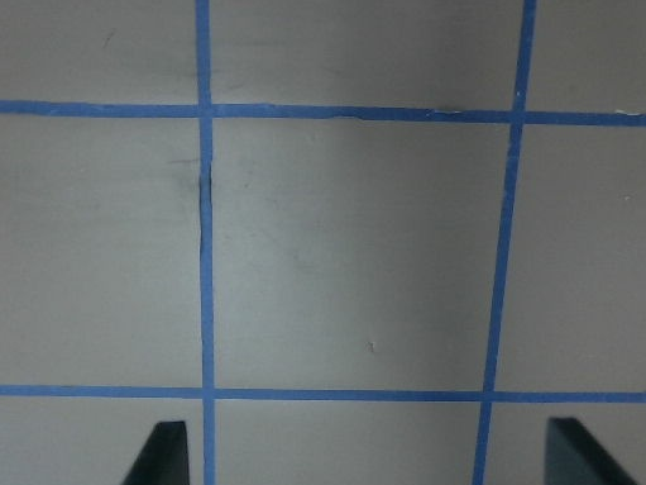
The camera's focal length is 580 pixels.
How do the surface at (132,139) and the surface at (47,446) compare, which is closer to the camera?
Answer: The surface at (132,139)
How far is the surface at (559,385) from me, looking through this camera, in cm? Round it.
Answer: About 51 centimetres
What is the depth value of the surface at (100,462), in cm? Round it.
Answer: About 52 centimetres
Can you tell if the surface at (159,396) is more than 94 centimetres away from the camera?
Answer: No
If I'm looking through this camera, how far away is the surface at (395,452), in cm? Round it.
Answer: About 53 centimetres
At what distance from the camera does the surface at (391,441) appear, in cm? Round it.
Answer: About 52 centimetres
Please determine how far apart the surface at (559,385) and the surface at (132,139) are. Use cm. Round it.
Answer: About 41 centimetres
